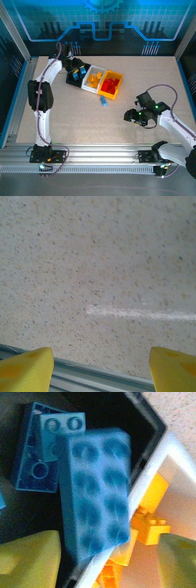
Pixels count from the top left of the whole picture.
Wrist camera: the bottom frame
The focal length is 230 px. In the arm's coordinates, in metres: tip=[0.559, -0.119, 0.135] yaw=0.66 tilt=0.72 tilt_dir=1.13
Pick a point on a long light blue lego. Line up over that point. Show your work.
Long light blue lego: at (93, 490)
Spot straight below the gripper: (84, 528)
Error right in the picture ≈ 0.006 m
Error up in the picture ≈ 0.016 m
Picture right, in the arm's axes = (cos(yaw), sin(yaw)) = (cos(0.66), sin(0.66)) = (0.790, 0.613)
Picture up, in the arm's axes = (-sin(yaw), cos(yaw)) = (-0.613, 0.790)
Move = error right × picture right + error up × picture up = 0.006 × (0.790, 0.613) + 0.016 × (-0.613, 0.790) = (-0.005, 0.016) m
Target = tip + move = (0.559, -0.119) + (-0.005, 0.016) = (0.554, -0.103) m
Length of the move = √((-0.005)² + 0.016²) = 0.017 m
Lined up already (within 0.02 m)? 0.017 < 0.02, so yes
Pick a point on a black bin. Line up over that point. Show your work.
Black bin: at (133, 398)
Spot straight below the gripper: (84, 528)
Error right in the picture ≈ 0.050 m
Error up in the picture ≈ 0.064 m
Picture right, in the arm's axes = (cos(yaw), sin(yaw)) = (cos(0.66), sin(0.66)) = (0.790, 0.613)
Picture up, in the arm's axes = (-sin(yaw), cos(yaw)) = (-0.613, 0.790)
Move = error right × picture right + error up × picture up = 0.050 × (0.790, 0.613) + 0.064 × (-0.613, 0.790) = (0.000, 0.081) m
Target = tip + move = (0.559, -0.119) + (0.000, 0.081) = (0.559, -0.038) m
Length of the move = √(0.000² + 0.081²) = 0.081 m
Lined up already (within 0.02 m)? 0.081 ≥ 0.02, so no
